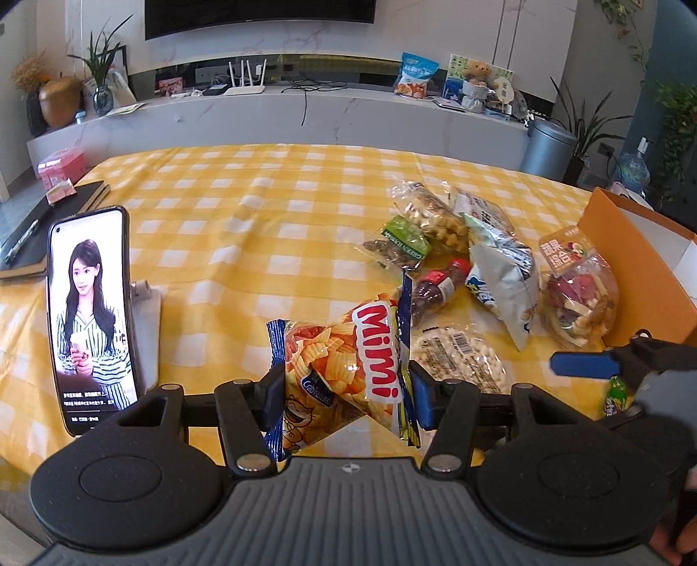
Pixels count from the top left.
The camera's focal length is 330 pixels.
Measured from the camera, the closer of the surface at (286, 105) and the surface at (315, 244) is the surface at (315, 244).
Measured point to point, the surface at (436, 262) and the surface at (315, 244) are 0.13m apart.
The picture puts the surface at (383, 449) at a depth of 0.19m.
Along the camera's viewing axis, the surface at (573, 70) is 1.27m out.
